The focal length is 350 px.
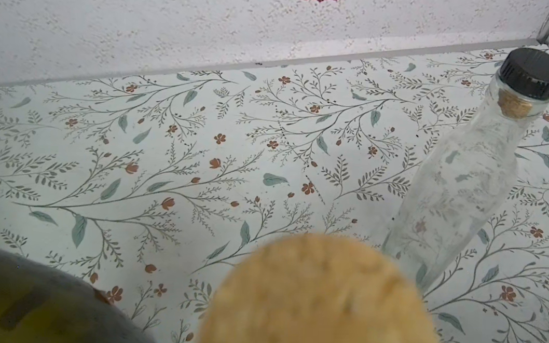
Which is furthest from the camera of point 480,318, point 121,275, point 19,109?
point 19,109

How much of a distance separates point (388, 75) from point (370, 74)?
0.03 metres

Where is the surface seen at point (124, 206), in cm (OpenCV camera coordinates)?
(-17.6, 3.6, 44.0)

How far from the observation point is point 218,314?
71 millimetres

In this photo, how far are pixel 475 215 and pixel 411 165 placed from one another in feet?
0.70

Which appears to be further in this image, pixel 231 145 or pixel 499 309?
pixel 231 145

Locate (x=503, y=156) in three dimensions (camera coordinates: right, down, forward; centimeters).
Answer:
(14.9, -0.9, 21.2)

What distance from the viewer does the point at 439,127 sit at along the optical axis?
0.48m

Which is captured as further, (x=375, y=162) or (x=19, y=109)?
(x=19, y=109)

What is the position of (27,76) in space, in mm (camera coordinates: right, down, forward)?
(-397, -148, 597)

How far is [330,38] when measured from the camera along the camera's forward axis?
606 mm

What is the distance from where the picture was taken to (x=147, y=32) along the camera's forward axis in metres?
0.56

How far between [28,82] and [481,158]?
63.0cm

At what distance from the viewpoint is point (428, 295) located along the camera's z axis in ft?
1.21

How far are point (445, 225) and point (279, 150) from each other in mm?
255

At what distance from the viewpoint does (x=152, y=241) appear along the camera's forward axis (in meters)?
0.41

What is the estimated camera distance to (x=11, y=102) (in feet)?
1.77

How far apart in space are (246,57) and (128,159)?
0.26m

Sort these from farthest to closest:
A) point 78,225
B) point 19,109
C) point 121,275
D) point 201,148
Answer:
1. point 19,109
2. point 201,148
3. point 78,225
4. point 121,275

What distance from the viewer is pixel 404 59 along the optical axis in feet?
1.85

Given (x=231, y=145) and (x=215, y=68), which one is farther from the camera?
(x=215, y=68)

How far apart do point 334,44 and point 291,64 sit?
104mm

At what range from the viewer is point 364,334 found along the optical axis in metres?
0.06
